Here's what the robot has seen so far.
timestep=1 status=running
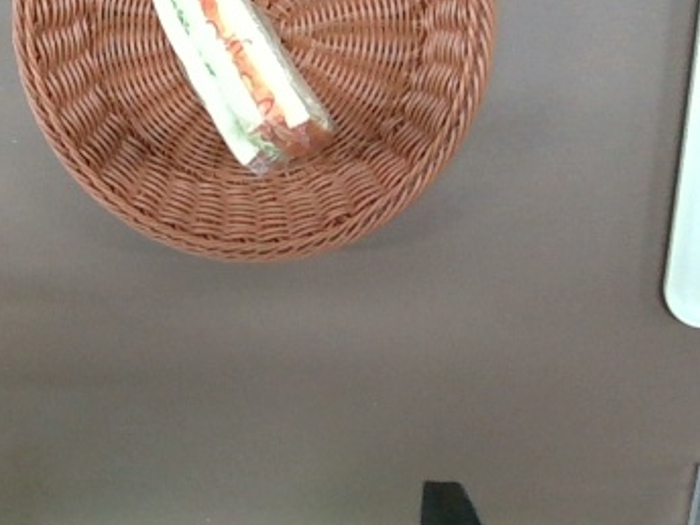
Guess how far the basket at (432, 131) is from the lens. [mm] The depth is 511mm.
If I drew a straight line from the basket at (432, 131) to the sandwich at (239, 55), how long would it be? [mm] Around 138mm.
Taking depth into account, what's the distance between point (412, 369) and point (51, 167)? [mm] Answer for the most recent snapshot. Estimated: 315mm.
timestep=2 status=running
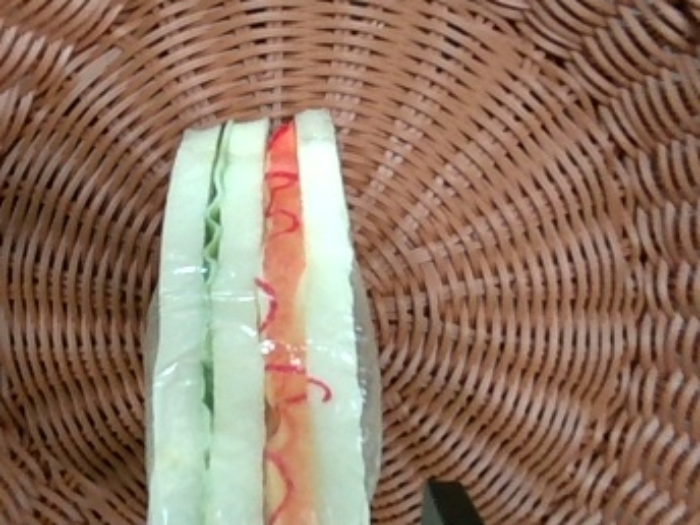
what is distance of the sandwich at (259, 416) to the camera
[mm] Around 182mm.
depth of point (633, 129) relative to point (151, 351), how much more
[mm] My estimate is 47mm.
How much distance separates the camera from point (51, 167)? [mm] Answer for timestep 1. About 555mm.
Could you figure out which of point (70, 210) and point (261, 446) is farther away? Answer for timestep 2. Point (70, 210) sits farther back.
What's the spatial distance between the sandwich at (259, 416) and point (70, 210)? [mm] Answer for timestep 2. ~112mm
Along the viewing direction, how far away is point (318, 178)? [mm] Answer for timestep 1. That's 551mm.
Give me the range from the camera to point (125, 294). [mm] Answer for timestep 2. Close to 256mm.
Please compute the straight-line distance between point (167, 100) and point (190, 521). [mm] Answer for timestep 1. 369mm
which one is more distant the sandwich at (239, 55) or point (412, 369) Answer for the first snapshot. Point (412, 369) is the more distant one.
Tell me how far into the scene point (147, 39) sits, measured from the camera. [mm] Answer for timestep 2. Estimated at 243mm.
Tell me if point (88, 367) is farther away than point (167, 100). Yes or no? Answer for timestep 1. yes
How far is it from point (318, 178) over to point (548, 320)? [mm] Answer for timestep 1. roughly 211mm
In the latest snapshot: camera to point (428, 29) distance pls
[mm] I'd say 248mm.
